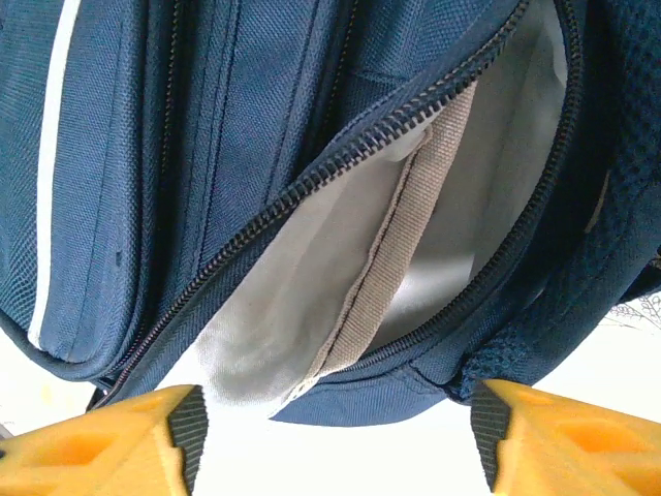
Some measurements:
<question>Do you know how far the fingertips are from the zipper near [400, 121]? Reply in plain English.</question>
<answer>Around 2.5 in, I'd say.</answer>
